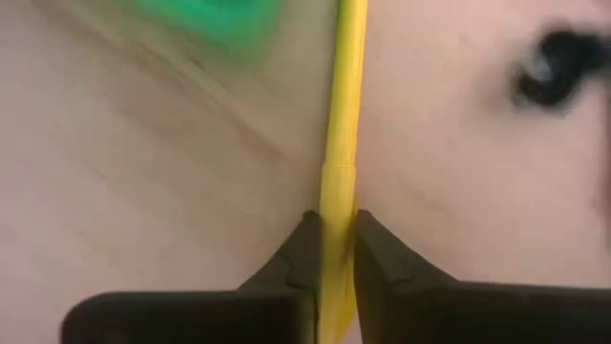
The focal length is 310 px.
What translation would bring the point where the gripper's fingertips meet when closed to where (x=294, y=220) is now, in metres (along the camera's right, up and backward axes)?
(-0.013, 0.002, -0.002)

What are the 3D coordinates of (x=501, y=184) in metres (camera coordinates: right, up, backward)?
(0.074, -0.004, -0.113)

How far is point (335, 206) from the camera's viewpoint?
0.335 feet

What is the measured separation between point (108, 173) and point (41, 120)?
3.0cm

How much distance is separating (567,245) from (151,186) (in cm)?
15.6

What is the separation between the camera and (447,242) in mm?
113

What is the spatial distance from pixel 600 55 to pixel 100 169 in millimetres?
179

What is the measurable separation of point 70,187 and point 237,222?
61 mm

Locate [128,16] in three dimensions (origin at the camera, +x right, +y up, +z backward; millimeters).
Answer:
(-62, 56, -108)

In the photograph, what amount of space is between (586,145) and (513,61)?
42 mm

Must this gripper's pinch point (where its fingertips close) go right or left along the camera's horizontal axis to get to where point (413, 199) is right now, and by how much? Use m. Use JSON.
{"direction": "right", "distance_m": 0.030}

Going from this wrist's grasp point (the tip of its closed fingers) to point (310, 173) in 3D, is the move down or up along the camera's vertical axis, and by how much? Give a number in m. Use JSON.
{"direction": "up", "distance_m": 0.019}

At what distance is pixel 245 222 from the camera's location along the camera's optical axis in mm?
111

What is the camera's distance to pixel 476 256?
0.114 metres

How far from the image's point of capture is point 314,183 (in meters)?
0.111

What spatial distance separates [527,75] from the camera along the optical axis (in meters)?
0.107

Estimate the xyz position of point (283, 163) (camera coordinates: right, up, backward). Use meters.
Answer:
(-0.007, 0.004, -0.111)

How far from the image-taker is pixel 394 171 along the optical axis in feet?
0.368

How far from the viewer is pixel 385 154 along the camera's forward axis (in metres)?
0.112

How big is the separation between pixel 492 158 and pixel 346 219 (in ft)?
0.199

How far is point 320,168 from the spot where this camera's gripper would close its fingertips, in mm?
21

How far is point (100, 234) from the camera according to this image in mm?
110
